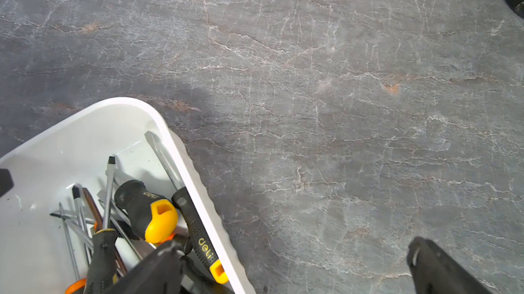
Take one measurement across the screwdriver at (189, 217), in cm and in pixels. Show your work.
Physical span ≈ 15.0 cm
Edge pixels: (149, 131), (220, 283)
Apparent span = √((220 - 149)² + (283 - 131)²) = 168 px
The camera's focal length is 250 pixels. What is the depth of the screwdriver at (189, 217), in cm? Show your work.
Depth = focal length · physical span / apparent span = 250 · 15.0 / 168 = 22.3 cm
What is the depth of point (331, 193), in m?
0.250
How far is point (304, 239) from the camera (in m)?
0.238
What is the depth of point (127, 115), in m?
0.228
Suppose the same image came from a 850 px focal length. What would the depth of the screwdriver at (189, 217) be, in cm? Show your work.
Depth = focal length · physical span / apparent span = 850 · 15.0 / 168 = 75.9 cm
